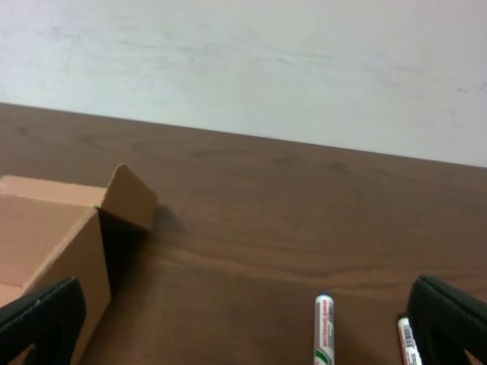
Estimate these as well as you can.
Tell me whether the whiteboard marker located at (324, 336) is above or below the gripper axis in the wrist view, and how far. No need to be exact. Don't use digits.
One hundred forty-six millimetres down.
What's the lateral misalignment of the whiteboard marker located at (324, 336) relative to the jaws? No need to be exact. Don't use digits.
Sixty-six millimetres right.
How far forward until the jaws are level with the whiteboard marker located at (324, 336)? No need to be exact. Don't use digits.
One hundred twelve millimetres.
